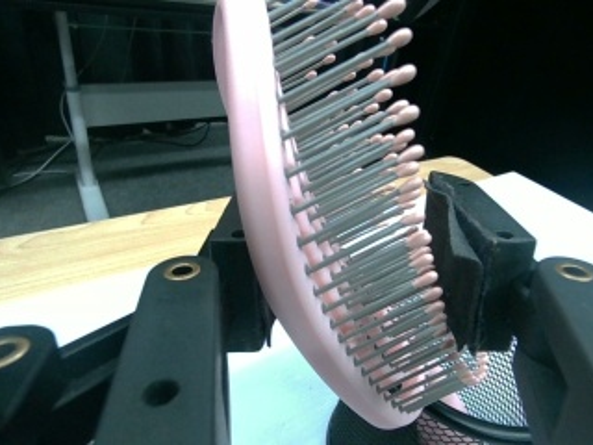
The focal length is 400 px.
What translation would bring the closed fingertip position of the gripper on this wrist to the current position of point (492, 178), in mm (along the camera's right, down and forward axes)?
(247, -53, 409)

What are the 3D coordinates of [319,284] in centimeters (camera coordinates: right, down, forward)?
(0.5, 1.2, 7.8)

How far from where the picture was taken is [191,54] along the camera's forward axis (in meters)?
1.633

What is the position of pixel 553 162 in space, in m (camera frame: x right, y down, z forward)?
(0.670, -0.157, 0.999)

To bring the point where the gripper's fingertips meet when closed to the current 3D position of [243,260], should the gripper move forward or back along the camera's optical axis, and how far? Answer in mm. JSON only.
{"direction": "back", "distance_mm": 26}

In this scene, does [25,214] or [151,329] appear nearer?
[151,329]

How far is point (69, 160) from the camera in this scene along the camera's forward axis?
174.2cm

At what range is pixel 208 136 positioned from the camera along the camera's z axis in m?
2.116

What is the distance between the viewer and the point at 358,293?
82 millimetres

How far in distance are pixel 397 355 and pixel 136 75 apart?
65.70 inches

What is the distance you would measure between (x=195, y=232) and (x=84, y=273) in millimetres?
93

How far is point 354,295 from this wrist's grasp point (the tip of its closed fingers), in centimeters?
3.2

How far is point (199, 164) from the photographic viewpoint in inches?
72.92

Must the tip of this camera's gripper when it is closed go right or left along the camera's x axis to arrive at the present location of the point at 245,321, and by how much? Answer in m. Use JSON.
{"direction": "left", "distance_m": 0.023}

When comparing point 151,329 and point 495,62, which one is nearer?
point 151,329

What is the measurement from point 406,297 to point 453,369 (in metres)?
0.023

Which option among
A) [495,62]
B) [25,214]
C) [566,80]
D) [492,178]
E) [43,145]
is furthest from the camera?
[43,145]

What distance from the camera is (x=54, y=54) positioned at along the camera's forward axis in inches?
51.21

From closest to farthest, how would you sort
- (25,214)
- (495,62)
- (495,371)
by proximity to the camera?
(495,371)
(495,62)
(25,214)

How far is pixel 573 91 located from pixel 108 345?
1179mm

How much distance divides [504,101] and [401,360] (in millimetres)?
1279

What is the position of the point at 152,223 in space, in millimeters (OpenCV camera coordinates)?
(-128, 1, 372)

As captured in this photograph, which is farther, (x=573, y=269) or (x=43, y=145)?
(x=43, y=145)

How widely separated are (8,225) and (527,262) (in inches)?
63.84

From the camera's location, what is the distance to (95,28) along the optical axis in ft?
4.487

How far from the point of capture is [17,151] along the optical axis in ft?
5.311

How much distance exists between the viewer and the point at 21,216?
141.1cm
